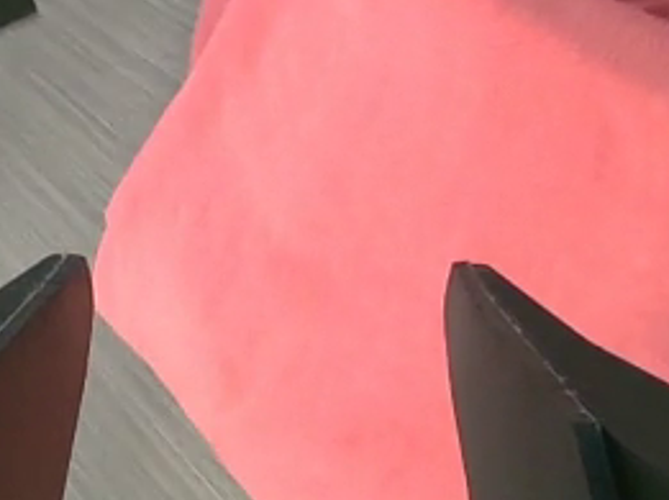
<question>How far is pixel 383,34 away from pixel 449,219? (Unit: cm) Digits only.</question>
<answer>5.7</answer>
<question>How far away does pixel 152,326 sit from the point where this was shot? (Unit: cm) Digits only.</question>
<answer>35.2</answer>
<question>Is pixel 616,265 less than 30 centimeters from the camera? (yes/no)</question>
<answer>yes</answer>
